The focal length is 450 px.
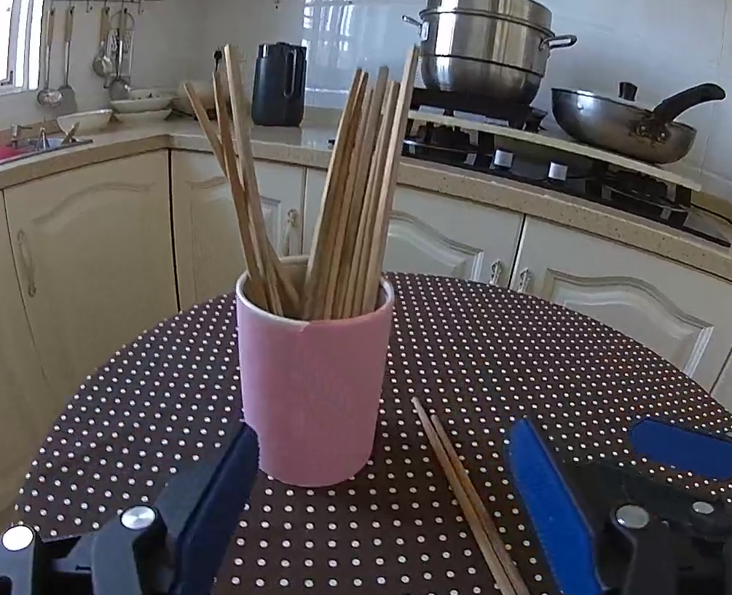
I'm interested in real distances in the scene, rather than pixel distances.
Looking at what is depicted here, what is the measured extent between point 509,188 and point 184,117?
1135mm

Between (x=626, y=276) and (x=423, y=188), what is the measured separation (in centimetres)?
35.4

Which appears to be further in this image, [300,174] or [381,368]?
[300,174]

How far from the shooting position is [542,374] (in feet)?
1.184

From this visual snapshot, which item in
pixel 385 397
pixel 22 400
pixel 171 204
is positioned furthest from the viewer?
pixel 171 204

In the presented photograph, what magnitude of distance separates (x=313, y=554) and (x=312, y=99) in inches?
56.56

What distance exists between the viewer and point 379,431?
28.4 cm

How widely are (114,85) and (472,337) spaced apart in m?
1.470

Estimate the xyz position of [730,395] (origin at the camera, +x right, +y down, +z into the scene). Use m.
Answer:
(0.633, 0.166, 0.575)

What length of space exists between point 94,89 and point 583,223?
147.5 centimetres

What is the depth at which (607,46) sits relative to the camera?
910 millimetres

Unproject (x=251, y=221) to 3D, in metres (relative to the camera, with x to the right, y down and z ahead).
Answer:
(-0.060, -0.040, 0.226)

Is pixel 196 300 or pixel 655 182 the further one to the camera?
pixel 196 300

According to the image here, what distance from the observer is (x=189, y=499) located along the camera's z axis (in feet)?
0.264

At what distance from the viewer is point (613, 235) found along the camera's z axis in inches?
23.26

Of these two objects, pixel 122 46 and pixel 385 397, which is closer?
pixel 385 397

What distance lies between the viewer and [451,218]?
70.9 cm

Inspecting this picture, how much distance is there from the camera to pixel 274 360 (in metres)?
0.201

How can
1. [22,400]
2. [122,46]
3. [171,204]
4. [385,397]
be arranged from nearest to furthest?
[385,397]
[22,400]
[171,204]
[122,46]

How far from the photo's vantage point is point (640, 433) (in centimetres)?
15.8

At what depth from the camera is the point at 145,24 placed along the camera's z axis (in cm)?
122.8

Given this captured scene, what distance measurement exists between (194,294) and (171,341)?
807 mm

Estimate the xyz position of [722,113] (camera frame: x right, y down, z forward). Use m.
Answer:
(0.916, -0.490, 0.811)
